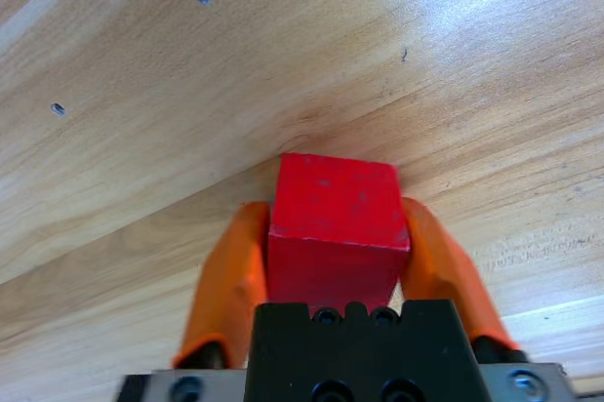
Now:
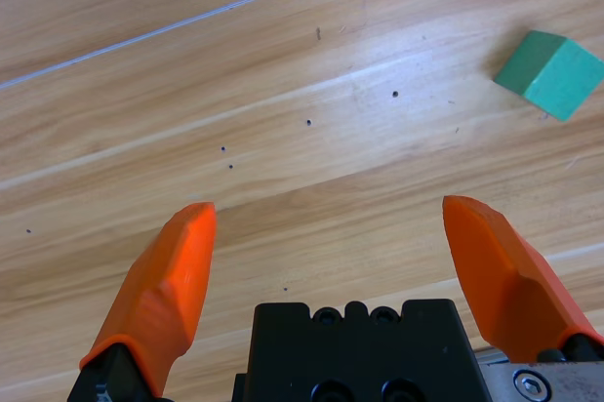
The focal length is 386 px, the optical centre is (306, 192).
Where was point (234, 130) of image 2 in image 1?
out of view
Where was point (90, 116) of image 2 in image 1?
out of view
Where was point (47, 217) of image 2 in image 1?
out of view
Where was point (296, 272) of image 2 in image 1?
hidden
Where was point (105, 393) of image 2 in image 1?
on the gripper
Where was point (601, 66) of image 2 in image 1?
out of view
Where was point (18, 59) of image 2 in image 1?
out of view
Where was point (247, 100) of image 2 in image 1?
out of view
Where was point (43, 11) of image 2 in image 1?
out of view
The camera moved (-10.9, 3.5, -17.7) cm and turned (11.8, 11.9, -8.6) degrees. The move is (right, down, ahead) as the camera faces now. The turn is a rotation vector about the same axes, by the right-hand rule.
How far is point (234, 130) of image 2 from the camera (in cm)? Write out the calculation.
Match in image 1: out of view, so can't triangulate
Estimated depth: about 29.3 cm
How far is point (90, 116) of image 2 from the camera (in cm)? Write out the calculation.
Match in image 1: out of view, so can't triangulate
Estimated depth: about 28.4 cm
